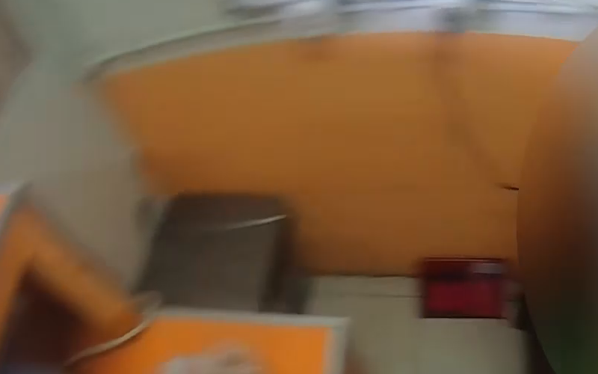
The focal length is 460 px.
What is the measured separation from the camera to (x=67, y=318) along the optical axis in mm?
660

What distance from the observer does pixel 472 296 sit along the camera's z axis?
4.851ft

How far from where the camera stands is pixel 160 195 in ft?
4.187

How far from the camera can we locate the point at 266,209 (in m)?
1.278

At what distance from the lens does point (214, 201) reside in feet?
4.176

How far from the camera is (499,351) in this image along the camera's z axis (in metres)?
1.272

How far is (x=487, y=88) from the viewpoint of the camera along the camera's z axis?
85.2 centimetres

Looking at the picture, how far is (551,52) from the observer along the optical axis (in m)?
0.728
